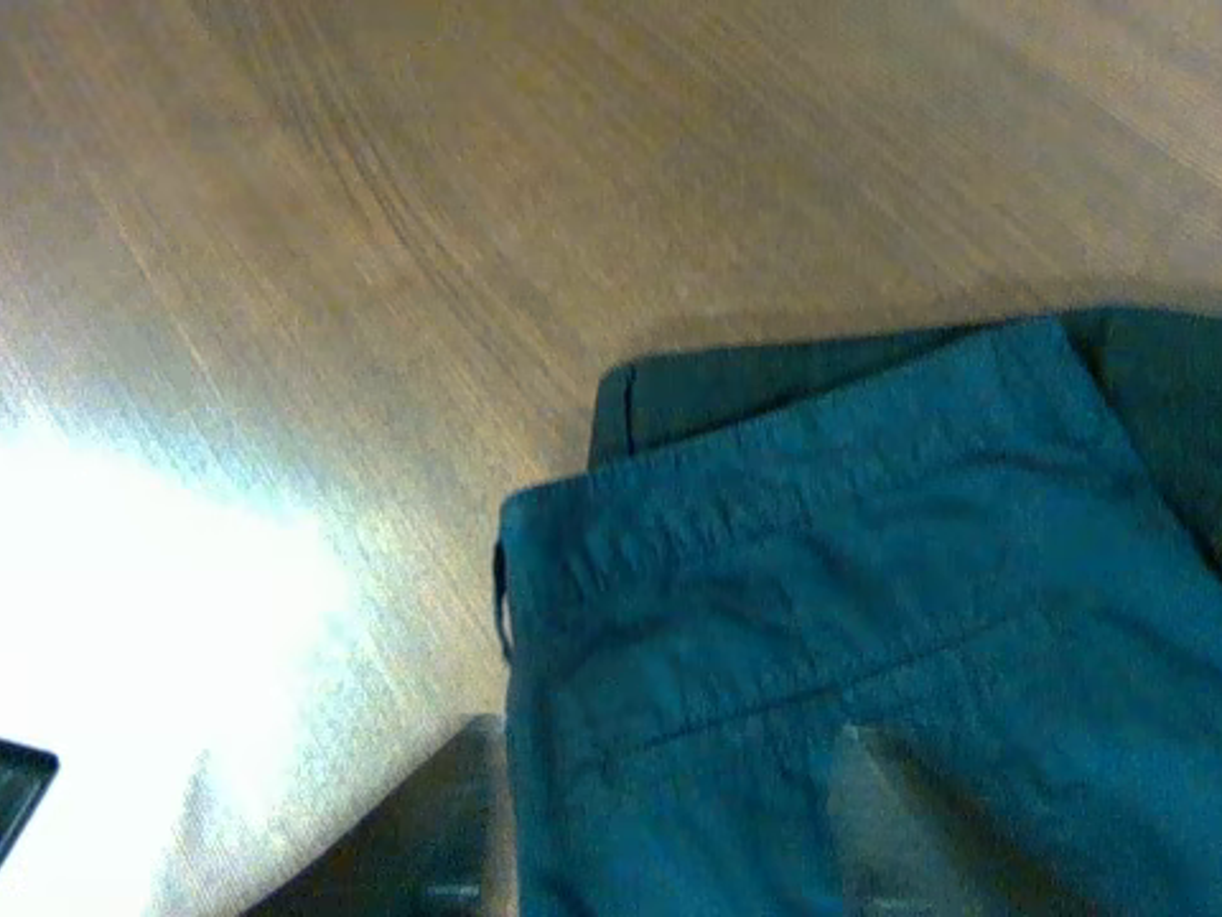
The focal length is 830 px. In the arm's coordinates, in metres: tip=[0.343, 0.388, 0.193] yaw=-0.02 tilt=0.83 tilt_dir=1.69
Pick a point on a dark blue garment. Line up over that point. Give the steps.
Dark blue garment: at (897, 561)
Where the gripper would land: (758, 781)
Offset right in the picture ~ 0.047 m
Offset up in the picture ~ 0.067 m
Picture right, in the arm's axes = (cos(yaw), sin(yaw)) = (cos(-0.02), sin(-0.02)) = (1.000, -0.020)
Picture up, in the arm's axes = (-sin(yaw), cos(yaw)) = (0.020, 1.000)
Move = offset right * picture right + offset up * picture up = 0.047 * (1.000, -0.020) + 0.067 * (0.020, 1.000) = (0.048, 0.066) m
Target = tip + move = (0.343, 0.388) + (0.048, 0.066) = (0.391, 0.454) m
Length of the move = sqrt(0.048**2 + 0.066**2) = 0.082 m
Lined up already (within 0.02 m)? 0.082 >= 0.02, so no
